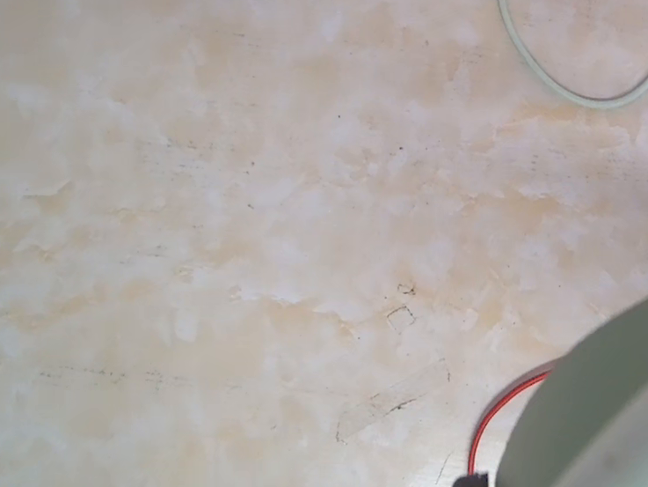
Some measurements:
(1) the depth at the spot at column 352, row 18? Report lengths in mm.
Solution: 341 millimeters.
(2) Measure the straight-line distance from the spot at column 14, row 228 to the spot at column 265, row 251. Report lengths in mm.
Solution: 137 millimeters.
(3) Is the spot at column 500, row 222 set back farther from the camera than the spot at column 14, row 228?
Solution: No.
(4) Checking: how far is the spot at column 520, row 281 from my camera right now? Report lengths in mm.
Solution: 319 millimeters.
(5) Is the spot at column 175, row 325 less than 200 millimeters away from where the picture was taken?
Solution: No.
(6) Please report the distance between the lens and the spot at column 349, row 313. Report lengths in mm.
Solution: 344 millimeters.
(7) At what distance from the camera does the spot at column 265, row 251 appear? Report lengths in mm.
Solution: 355 millimeters.
